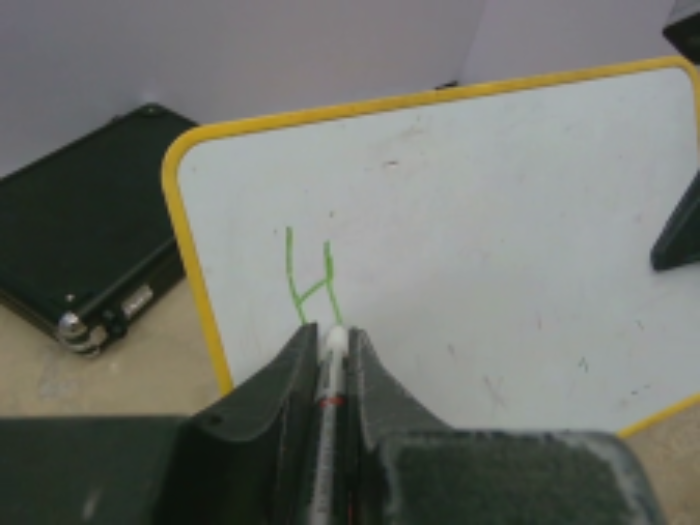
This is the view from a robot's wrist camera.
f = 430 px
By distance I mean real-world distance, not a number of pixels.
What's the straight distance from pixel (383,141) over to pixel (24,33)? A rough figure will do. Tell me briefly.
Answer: Between pixel (383,141) and pixel (24,33), the distance is 19 in.
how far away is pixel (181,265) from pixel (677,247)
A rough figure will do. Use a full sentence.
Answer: Taking depth into account, pixel (677,247) and pixel (181,265) are 17 in apart.
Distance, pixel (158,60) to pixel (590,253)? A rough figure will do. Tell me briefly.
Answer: Pixel (158,60) and pixel (590,253) sit about 21 in from each other.
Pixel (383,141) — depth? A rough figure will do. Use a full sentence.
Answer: The estimated depth of pixel (383,141) from the camera is 8 in.
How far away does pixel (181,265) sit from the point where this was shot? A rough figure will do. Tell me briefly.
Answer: The range from the camera to pixel (181,265) is 18 in.
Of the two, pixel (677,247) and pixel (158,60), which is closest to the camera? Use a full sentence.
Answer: Comparing how far pixel (677,247) and pixel (158,60) are from the camera, the nearer is pixel (677,247).
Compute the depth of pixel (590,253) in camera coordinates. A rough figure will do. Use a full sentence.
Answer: As far as I can tell, pixel (590,253) is 9 in from the camera.
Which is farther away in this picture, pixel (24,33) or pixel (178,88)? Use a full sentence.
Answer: Depth comparison of pixel (24,33) and pixel (178,88): the farther is pixel (178,88).
